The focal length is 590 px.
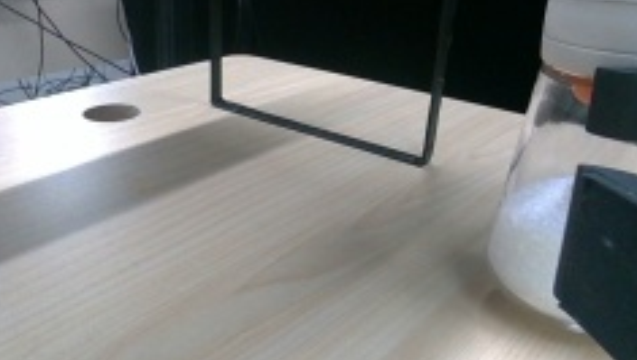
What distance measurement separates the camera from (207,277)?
28.1 cm

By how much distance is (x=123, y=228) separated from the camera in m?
0.315

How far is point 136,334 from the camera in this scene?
0.782ft

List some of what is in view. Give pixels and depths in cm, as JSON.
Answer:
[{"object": "white-lidded jar", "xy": [535, 239], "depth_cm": 25.0}]

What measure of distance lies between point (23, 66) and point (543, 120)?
5.734 feet

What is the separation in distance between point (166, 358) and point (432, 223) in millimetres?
181

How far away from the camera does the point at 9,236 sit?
11.60 inches

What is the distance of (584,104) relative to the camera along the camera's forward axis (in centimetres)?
22.2

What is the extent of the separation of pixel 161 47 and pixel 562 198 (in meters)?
1.442

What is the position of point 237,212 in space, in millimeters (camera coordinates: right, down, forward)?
(-48, 19, 343)

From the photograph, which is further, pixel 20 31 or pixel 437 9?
pixel 20 31

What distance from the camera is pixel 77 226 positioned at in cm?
31.3

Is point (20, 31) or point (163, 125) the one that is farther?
point (20, 31)

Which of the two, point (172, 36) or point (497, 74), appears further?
point (172, 36)

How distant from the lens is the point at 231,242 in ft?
1.025

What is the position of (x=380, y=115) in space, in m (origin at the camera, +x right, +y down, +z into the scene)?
(0.054, -0.058, 0.539)

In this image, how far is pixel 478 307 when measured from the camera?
282 mm
